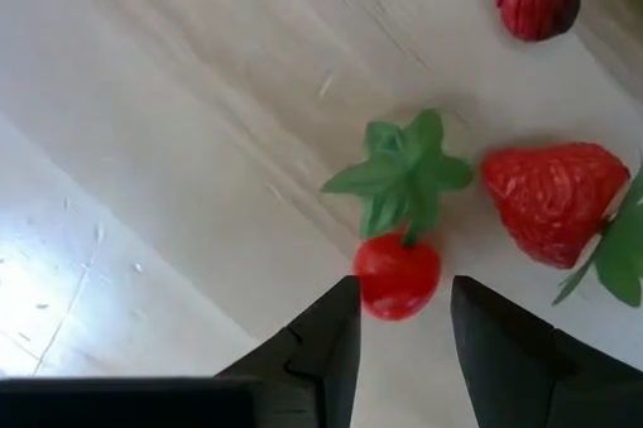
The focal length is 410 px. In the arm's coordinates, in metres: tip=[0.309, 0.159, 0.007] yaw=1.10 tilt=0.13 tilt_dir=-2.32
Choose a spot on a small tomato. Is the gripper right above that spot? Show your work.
Small tomato: pixel (397, 275)
Spot straight below the gripper: (415, 291)
Offset right in the picture ≈ -0.005 m
Offset up in the picture ≈ 0.004 m
Picture right, in the arm's axes = (cos(yaw), sin(yaw)) = (cos(1.10), sin(1.10)) = (0.454, 0.891)
Picture up, in the arm's axes = (-sin(yaw), cos(yaw)) = (-0.891, 0.454)
Move = offset right · picture right + offset up · picture up = -0.005 · (0.454, 0.891) + 0.004 · (-0.891, 0.454) = (-0.006, -0.003) m
Target = tip + move = (0.309, 0.159) + (-0.006, -0.003) = (0.303, 0.156) m
Distance to move = √((-0.006)² + (-0.003)²) = 0.007 m
Lined up (within 0.02 m)? 0.007 < 0.02, so yes
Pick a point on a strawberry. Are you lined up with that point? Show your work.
Strawberry: pixel (557, 201)
Spot straight below the gripper: (415, 291)
Offset right in the picture ≈ 0.033 m
Offset up in the picture ≈ 0.028 m
Picture right, in the arm's axes = (cos(yaw), sin(yaw)) = (cos(1.10), sin(1.10)) = (0.454, 0.891)
Picture up, in the arm's axes = (-sin(yaw), cos(yaw)) = (-0.891, 0.454)
Move = offset right · picture right + offset up · picture up = 0.033 · (0.454, 0.891) + 0.028 · (-0.891, 0.454) = (-0.010, 0.042) m
Target = tip + move = (0.309, 0.159) + (-0.010, 0.042) = (0.299, 0.201) m
Distance to move = √((-0.010)² + 0.042²) = 0.043 m
Lined up (within 0.02 m)? 0.043 ≥ 0.02, so no
